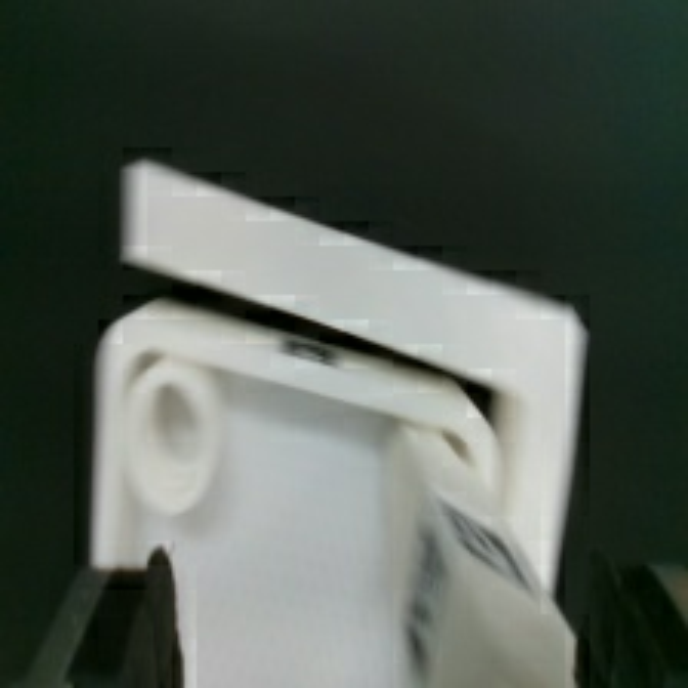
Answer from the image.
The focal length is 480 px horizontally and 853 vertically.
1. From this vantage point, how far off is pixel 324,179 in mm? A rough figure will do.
That's 207 mm.
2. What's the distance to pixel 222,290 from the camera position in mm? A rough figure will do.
Somewhere near 184 mm.
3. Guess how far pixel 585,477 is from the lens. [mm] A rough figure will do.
Its depth is about 222 mm.
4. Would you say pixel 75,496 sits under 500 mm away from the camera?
yes
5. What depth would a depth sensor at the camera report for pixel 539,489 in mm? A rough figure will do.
Pixel 539,489 sits about 195 mm away.
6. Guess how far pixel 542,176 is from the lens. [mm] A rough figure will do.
That's 210 mm.
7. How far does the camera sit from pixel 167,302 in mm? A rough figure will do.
Roughly 203 mm.
